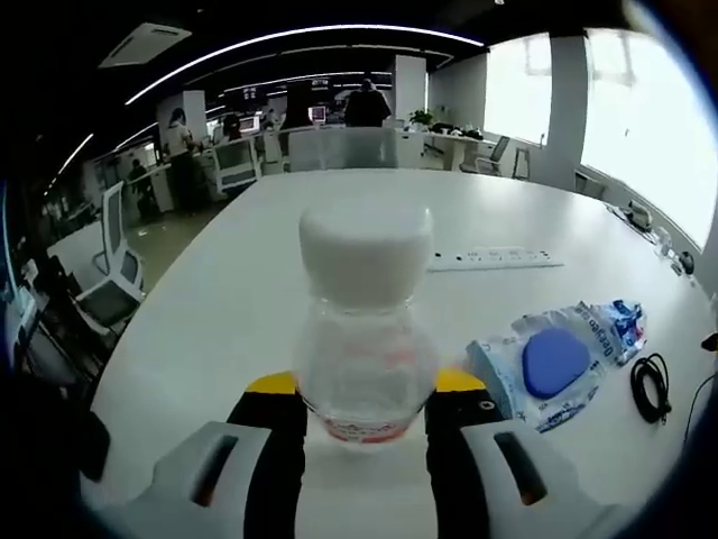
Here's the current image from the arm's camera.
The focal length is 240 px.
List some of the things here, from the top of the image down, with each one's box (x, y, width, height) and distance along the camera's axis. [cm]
- green potted plant: [409, 109, 25, 22], 294.0 cm
- office chair: [288, 127, 37, 45], 82.1 cm
- office chair: [321, 127, 76, 43], 84.9 cm
- office chair: [460, 136, 49, 40], 237.7 cm
- office chair: [214, 137, 47, 56], 195.3 cm
- white power strip: [429, 247, 134, 25], 34.1 cm

